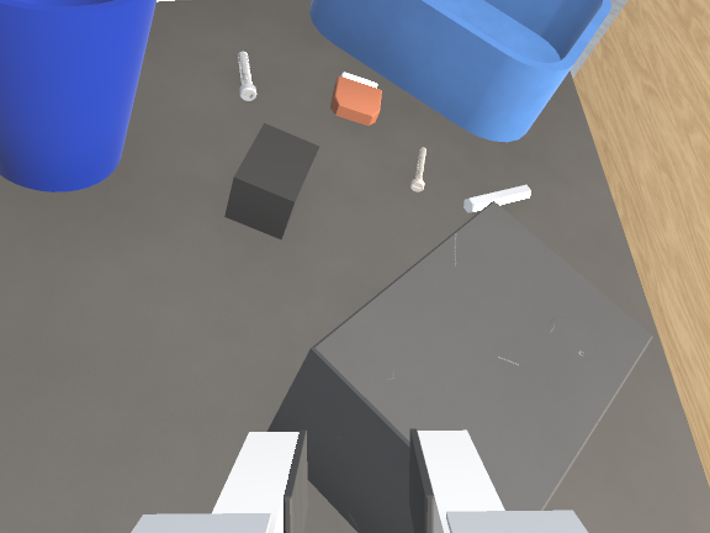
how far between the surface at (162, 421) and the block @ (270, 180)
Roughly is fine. 114mm
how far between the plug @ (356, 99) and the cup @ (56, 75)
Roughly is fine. 183mm
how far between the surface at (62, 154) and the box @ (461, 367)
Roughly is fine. 181mm
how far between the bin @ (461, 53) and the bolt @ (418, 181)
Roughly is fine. 88mm
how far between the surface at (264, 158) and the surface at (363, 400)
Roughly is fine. 146mm
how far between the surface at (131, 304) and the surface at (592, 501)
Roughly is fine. 213mm
